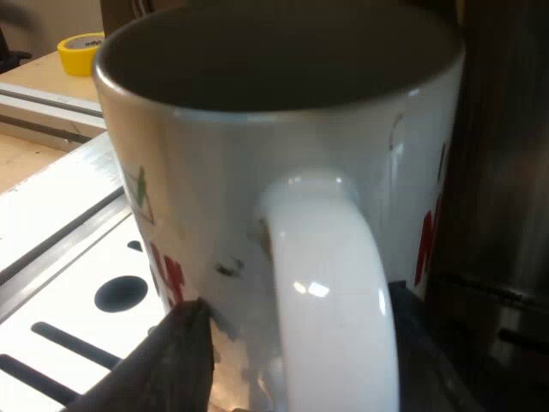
How far does the camera sit from the grey metal rail at pixel 43,107? -> around 409mm
From the camera, how far is the spot at pixel 485,256? -> around 177mm
Which of the spot at pixel 479,312 and the spot at pixel 126,138 is at the front, depth-wise? -> the spot at pixel 126,138
The spot at pixel 473,71 further away than the spot at pixel 220,148? -> yes
What is the Euclidean distance between the spot at pixel 473,71 and the spot at pixel 485,256? -> around 67mm
how much further back is the spot at pixel 68,327 compared to the spot at pixel 238,215 -> around 76mm
